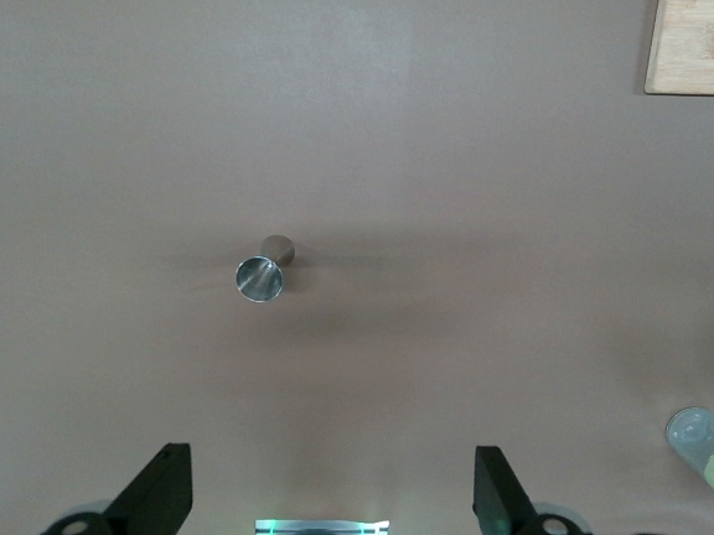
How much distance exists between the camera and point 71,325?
0.61 m

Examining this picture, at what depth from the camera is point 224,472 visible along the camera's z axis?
67.5 centimetres

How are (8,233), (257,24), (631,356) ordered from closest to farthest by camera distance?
(257,24), (8,233), (631,356)

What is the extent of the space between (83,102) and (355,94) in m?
0.30

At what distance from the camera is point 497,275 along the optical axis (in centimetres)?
59.9

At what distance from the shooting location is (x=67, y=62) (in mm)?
527

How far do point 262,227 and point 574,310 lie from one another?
0.41 meters

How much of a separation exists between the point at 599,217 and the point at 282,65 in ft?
1.36

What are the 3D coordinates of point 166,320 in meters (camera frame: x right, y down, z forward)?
(-0.241, 0.067, 0.611)

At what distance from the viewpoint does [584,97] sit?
540mm

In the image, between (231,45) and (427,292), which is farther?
(427,292)

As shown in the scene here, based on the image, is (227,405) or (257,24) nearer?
(257,24)

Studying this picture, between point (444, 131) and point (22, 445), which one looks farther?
point (22, 445)

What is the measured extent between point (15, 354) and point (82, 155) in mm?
280

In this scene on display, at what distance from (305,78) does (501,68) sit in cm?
21.9

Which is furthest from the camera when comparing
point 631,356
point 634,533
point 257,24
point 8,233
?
point 634,533

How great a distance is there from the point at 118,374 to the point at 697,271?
76.0 centimetres

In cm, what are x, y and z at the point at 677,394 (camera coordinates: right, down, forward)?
(44.3, 17.6, 64.7)

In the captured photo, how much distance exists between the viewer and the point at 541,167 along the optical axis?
562 millimetres

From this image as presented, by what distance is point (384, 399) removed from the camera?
2.118ft

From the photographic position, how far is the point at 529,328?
0.62 metres

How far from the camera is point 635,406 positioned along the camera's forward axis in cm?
65.2

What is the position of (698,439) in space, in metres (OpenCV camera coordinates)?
(0.455, 0.229, 0.623)
